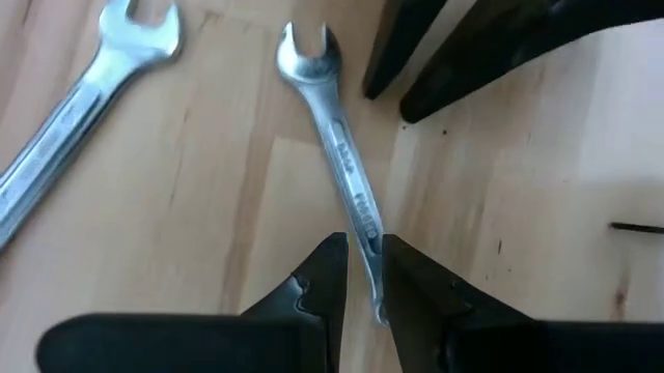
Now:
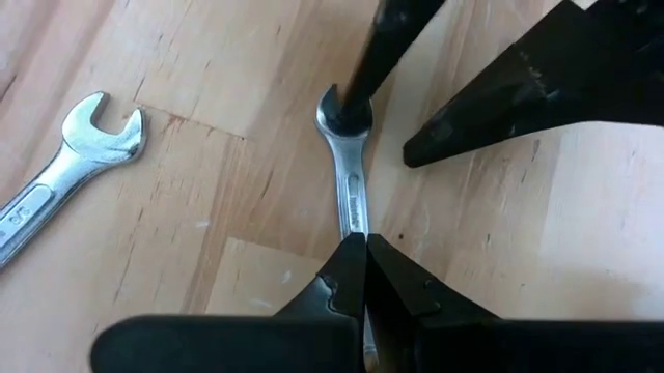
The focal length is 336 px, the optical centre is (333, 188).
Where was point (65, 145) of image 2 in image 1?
[105, 40]
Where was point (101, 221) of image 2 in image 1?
[148, 121]
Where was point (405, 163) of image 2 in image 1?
moved
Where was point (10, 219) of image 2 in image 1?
[63, 118]
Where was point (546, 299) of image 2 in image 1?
[585, 196]
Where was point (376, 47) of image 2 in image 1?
moved
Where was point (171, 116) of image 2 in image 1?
[207, 11]
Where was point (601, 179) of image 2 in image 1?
[643, 73]
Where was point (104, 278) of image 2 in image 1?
[158, 177]
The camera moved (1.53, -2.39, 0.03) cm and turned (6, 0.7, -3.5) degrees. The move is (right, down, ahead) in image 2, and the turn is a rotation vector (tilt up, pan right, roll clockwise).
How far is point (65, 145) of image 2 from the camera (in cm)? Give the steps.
Match in image 1: (105, 40)
Lens distortion: small
With the camera's turn undone = (105, 40) rotated by (-6, -0.7, 3.5) degrees = (117, 66)
Parallax in y = 66 - 145 = -79 px
Pixels from centre = 66 - 188 = -122 px
Depth = (focal length × move down - pixels from centre × move ahead) / parallax = (336 × (-2.39) - (-122) × 0.03) / (-79) = (-803.04 - (-3.66)) / (-79) = -799.38 / (-79) = 10.1 cm
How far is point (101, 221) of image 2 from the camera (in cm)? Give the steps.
Match in image 1: (148, 121)
Lens distortion: small
With the camera's turn undone = (148, 121) rotated by (-6, -0.7, 3.5) degrees = (149, 146)
Parallax in y = 146 - 221 = -75 px
Pixels from centre = 146 - 188 = -42 px
Depth = (focal length × move down - pixels from centre × move ahead) / parallax = (336 × (-2.39) - (-42) × 0.03) / (-75) = (-803.04 - (-1.26)) / (-75) = -801.78 / (-75) = 10.7 cm
